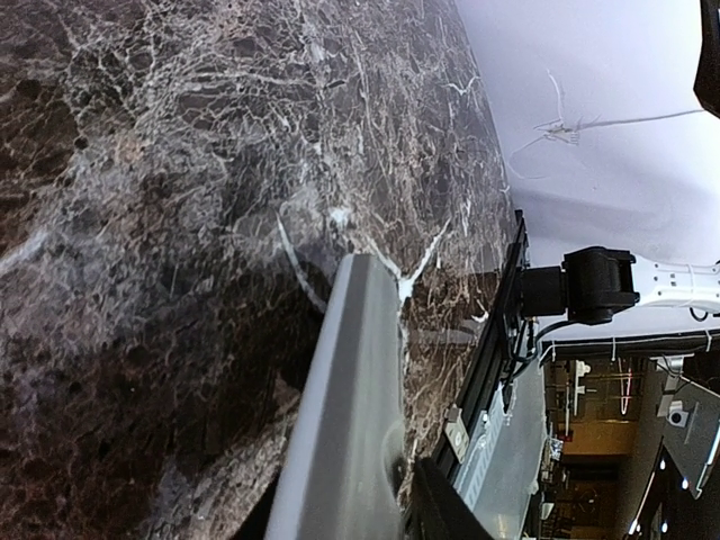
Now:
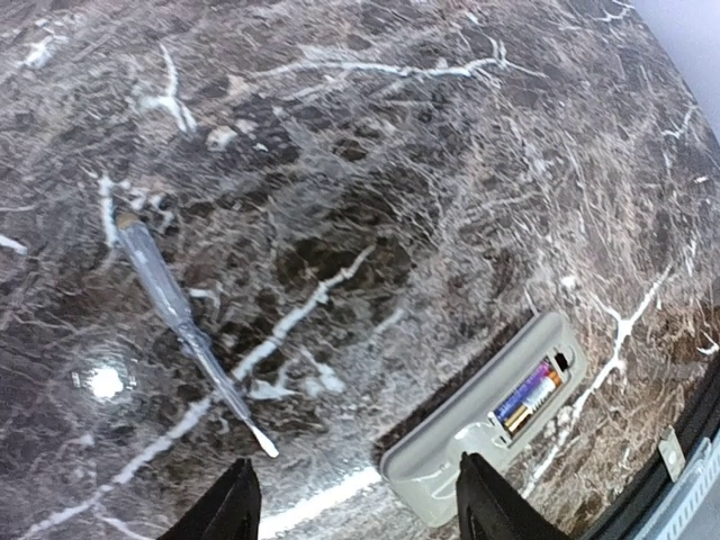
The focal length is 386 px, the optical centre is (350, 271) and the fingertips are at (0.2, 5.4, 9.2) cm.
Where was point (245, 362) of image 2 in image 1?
out of view
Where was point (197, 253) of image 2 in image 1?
out of view
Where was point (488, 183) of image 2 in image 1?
[242, 47]
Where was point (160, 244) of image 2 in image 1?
out of view
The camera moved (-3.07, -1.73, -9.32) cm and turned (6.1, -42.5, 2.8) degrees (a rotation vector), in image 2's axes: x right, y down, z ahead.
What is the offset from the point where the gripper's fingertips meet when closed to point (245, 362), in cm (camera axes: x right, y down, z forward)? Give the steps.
Same point in image 1: out of view, so can't triangulate
Depth ≈ 17.0 cm
Right of the camera ≈ -4.8 cm
Down from the camera ≈ 4.2 cm
From the fingertips = (right, down, depth) − fingertips = (-4.8, 4.2, 17.0) − (0.2, 5.4, 9.2) = (-5.0, -1.2, 7.8) cm
Between the fingers? no
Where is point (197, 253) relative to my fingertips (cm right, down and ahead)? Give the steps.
Same point in image 1: out of view, so can't triangulate
Depth ≈ 17.4 cm
Right of the camera ≈ -7.3 cm
Down from the camera ≈ -0.8 cm
From the fingertips = (right, down, depth) − fingertips = (-7.3, -0.8, 17.4) − (0.2, 5.4, 9.2) = (-7.5, -6.2, 8.2) cm
Between the fingers? no
